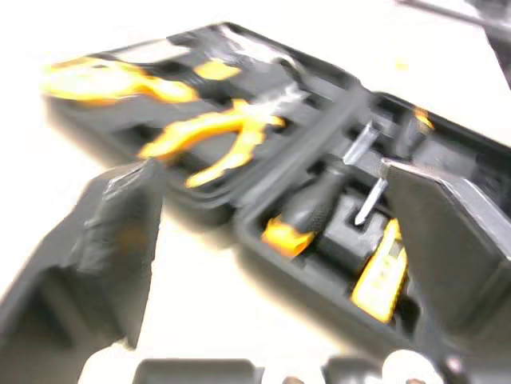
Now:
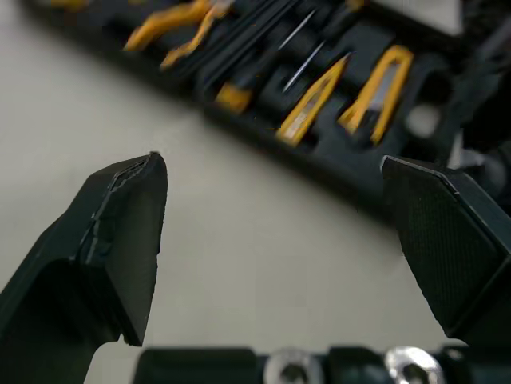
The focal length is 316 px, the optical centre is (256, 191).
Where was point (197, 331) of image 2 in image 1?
out of view
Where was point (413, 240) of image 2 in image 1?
on the gripper
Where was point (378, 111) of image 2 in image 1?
hidden
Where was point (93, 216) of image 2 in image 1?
on the gripper
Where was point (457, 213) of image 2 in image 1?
on the gripper
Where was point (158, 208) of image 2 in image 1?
on the gripper
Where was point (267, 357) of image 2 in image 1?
on the gripper
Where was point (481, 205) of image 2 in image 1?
on the gripper
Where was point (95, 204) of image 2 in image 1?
on the gripper
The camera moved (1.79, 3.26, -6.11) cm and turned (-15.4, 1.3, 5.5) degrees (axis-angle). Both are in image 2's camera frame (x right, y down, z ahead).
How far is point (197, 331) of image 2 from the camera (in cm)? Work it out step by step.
Match in image 1: out of view, so can't triangulate
Depth ≈ 13.9 cm
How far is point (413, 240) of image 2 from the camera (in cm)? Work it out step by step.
Match in image 1: it moves with the camera, so can't triangulate
Depth ≈ 8.0 cm
